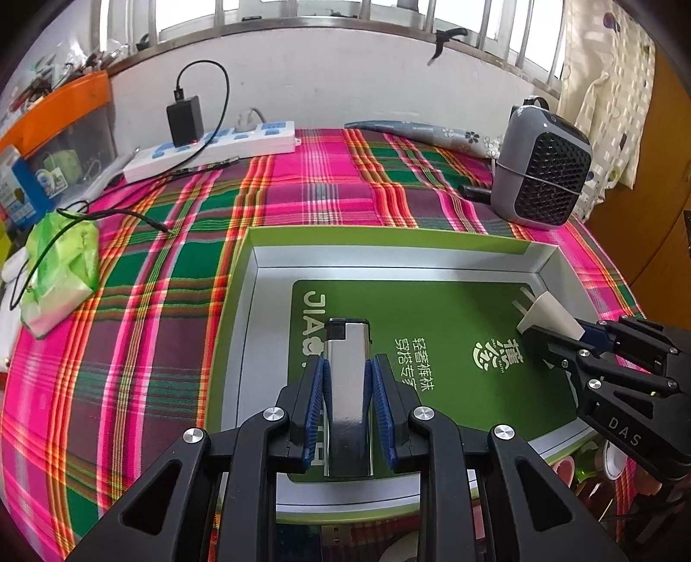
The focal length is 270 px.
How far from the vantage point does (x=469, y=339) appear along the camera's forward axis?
0.495ft

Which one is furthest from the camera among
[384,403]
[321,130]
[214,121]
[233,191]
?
[214,121]

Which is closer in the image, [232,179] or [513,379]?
[513,379]

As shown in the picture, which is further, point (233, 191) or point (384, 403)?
point (233, 191)

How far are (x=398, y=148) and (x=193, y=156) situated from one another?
0.935 feet

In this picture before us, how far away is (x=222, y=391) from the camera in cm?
10.1

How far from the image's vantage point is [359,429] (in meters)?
0.106

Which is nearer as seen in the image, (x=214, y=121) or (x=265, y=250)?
(x=265, y=250)

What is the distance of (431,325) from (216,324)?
0.130m

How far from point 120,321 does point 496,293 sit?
27.6 centimetres

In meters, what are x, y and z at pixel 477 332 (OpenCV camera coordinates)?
(0.085, 0.024, 0.154)

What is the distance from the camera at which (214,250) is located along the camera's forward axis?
0.184 meters

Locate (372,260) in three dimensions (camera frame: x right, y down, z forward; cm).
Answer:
(1.8, -2.2, 17.4)

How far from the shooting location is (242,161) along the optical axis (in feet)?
0.924

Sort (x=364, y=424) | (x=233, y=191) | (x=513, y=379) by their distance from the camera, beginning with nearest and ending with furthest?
1. (x=364, y=424)
2. (x=513, y=379)
3. (x=233, y=191)

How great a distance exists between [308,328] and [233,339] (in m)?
0.044

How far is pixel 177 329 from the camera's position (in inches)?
5.57

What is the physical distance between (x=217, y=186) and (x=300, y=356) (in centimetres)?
21.2

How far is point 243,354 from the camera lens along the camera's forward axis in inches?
5.32

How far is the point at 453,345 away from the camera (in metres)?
0.148

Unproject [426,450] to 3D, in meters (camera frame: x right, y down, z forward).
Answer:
(0.024, 0.045, 0.065)

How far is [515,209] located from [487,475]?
250 mm

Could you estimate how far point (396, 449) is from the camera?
0.217 ft
